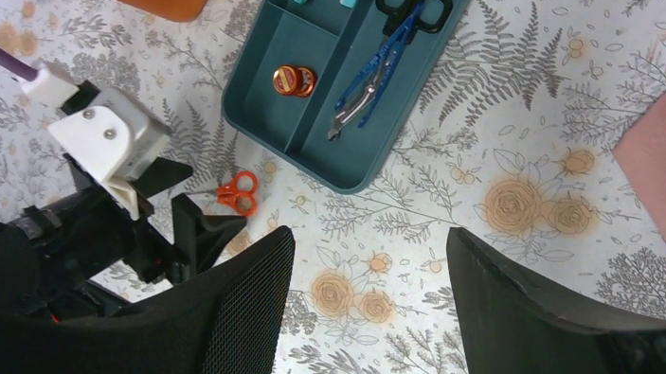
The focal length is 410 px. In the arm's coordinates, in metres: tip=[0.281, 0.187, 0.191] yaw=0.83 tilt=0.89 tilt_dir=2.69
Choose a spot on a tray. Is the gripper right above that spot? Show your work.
Tray: at (319, 35)
Going straight down, the gripper lands at: (452, 197)
Gap right in the picture ≈ -0.113 m
Gap up in the picture ≈ 0.139 m
Picture right, in the arm's axes = (cos(yaw), sin(yaw)) = (cos(0.83), sin(0.83)) = (0.675, 0.738)
Picture up, in the arm's axes = (-sin(yaw), cos(yaw)) = (-0.738, 0.675)
Move = gap right · picture right + gap up · picture up = -0.113 · (0.675, 0.738) + 0.139 · (-0.738, 0.675) = (-0.179, 0.010) m
Goal = tip + move = (0.281, 0.187) + (-0.179, 0.010) = (0.102, 0.197) m
Distance to move = √((-0.179)² + 0.010²) = 0.179 m
Lined up (within 0.02 m)? 0.179 ≥ 0.02, so no
